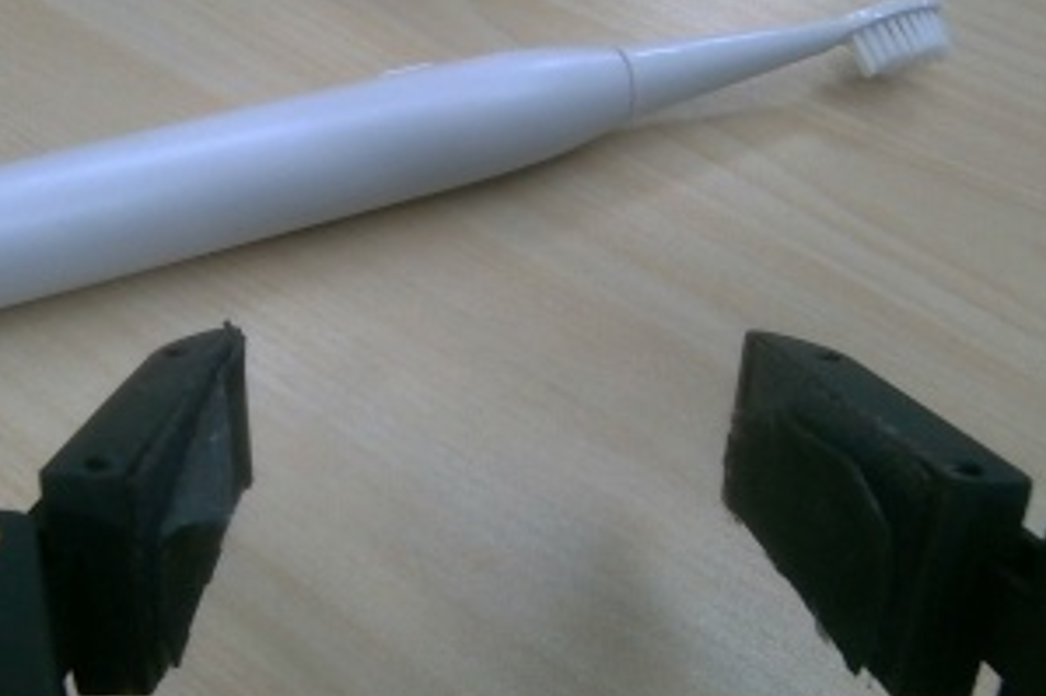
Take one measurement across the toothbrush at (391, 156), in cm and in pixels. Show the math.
Real span ≈ 2.4 cm
Edges: (373, 82), (402, 201)
Apparent span = √((402 − 373)² + (201 − 82)²) = 122 px
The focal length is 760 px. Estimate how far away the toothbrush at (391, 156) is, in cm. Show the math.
Depth = focal length × real span ÷ apparent span = 760 × 2.4 ÷ 122 = 15.0 cm
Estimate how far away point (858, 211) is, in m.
0.17
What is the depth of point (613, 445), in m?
0.14
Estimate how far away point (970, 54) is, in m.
0.20
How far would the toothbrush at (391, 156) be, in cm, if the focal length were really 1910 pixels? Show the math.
Depth = focal length × real span ÷ apparent span = 1910 × 2.4 ÷ 122 = 37.6 cm
